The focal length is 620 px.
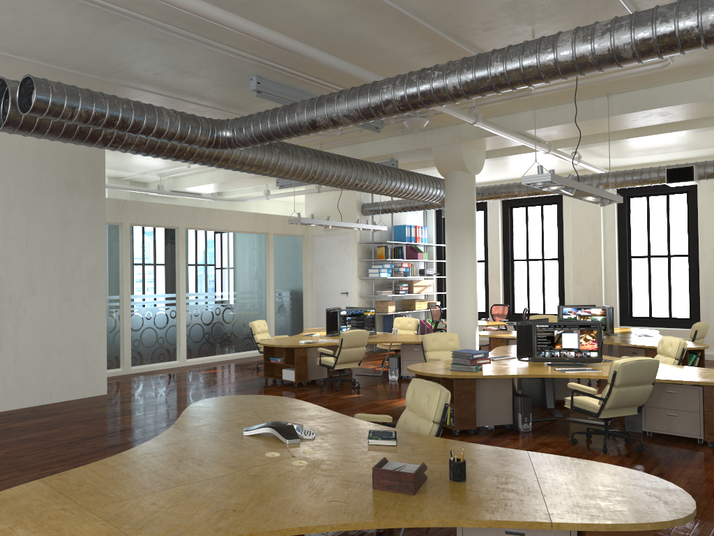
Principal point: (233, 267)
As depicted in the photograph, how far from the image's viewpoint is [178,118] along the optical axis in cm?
656

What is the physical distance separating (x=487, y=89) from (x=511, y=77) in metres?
0.21

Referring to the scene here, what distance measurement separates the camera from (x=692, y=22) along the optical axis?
3985mm

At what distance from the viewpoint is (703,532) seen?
4517 mm

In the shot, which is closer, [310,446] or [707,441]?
[310,446]

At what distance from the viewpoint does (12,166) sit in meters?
9.17

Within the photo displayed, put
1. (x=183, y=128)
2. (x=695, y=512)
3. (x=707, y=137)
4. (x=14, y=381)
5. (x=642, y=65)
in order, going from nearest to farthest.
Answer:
(x=695, y=512) → (x=183, y=128) → (x=642, y=65) → (x=14, y=381) → (x=707, y=137)

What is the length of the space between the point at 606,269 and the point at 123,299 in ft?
37.7

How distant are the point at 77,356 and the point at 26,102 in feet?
16.8

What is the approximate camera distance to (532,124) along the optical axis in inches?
375

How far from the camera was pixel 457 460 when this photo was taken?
139 inches

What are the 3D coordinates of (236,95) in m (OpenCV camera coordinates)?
(0.04, -2.40, 8.59)

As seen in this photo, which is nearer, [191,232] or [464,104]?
[464,104]

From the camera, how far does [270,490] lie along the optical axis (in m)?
3.36

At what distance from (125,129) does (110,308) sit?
21.6 ft

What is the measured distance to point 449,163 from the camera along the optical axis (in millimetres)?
10635

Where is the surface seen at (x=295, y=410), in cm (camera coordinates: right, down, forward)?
(54, 124, 540)

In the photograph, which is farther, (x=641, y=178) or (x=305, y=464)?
(x=641, y=178)

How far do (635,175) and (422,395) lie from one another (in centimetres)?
854

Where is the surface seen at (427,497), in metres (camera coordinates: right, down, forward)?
(1.01, 1.20, 3.23)

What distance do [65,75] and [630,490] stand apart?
7.04 meters

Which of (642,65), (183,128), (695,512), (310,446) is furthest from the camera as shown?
(642,65)

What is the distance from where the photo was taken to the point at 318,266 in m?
16.4
